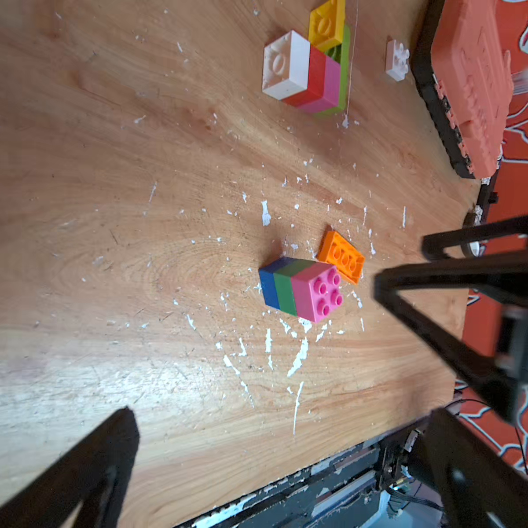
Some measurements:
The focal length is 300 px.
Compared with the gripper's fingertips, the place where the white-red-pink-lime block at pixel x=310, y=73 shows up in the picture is higher.
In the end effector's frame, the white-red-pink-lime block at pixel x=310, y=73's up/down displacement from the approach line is 102 mm up.
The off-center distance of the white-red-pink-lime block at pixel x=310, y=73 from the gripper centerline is 23 mm to the right.
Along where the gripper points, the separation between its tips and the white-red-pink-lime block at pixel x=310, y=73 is 192 mm.
